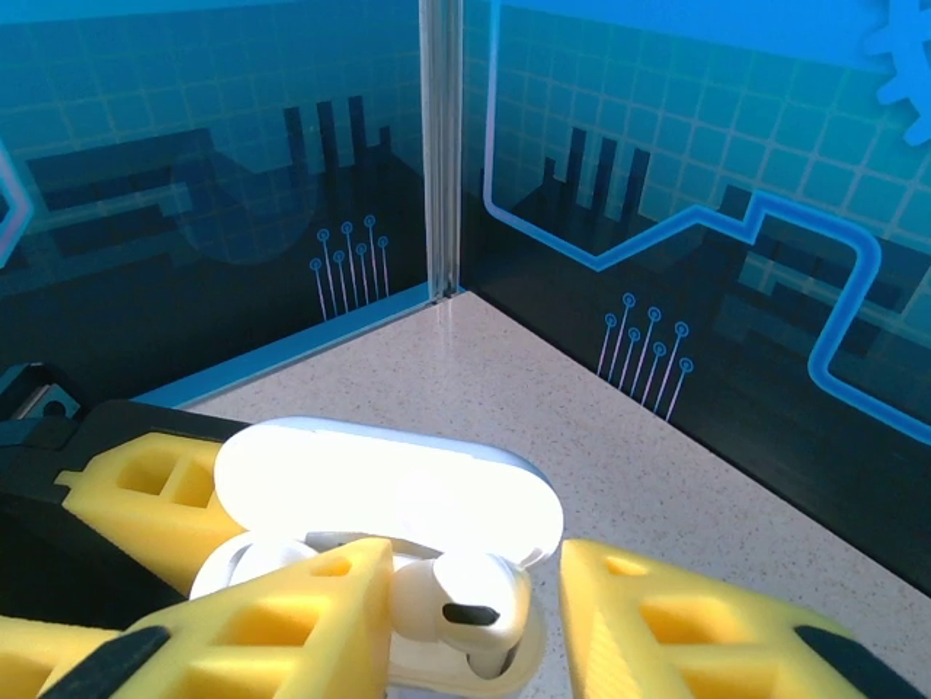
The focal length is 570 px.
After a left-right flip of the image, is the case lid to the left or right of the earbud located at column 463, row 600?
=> Right
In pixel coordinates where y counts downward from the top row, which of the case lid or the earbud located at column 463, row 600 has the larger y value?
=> The earbud
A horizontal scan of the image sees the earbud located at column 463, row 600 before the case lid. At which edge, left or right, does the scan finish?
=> Left
